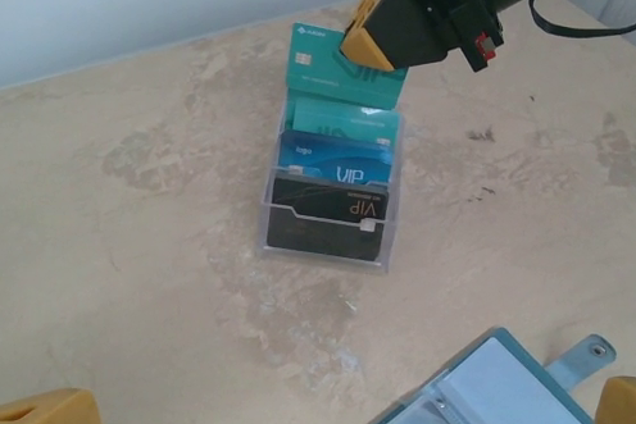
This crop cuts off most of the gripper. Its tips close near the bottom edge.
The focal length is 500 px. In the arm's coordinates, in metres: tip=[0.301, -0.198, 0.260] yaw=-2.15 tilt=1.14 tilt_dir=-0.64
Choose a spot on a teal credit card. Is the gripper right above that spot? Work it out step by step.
Teal credit card: pixel (319, 71)
Where the gripper would land: below the picture
Error right in the picture ≈ -0.002 m
Error up in the picture ≈ 0.292 m
Picture right, in the arm's axes = (cos(yaw), sin(yaw)) = (cos(-2.15), sin(-2.15)) = (-0.547, -0.837)
Picture up, in the arm's axes = (-sin(yaw), cos(yaw)) = (0.837, -0.547)
Move = error right × picture right + error up × picture up = -0.002 × (-0.547, -0.837) + 0.292 × (0.837, -0.547) = (0.245, -0.158) m
Target = tip + move = (0.301, -0.198) + (0.245, -0.158) = (0.546, -0.356) m
Distance to move = √(0.245² + (-0.158)²) = 0.292 m
Lined up (within 0.02 m)? 0.292 ≥ 0.02, so no
